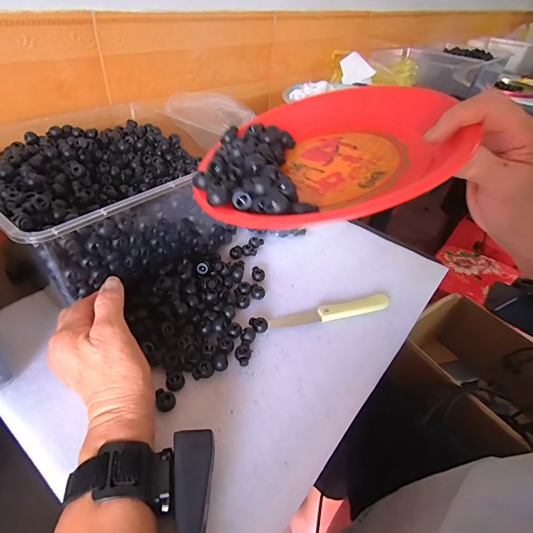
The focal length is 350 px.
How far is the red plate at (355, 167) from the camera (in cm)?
31.5
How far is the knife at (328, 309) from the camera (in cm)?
43.4
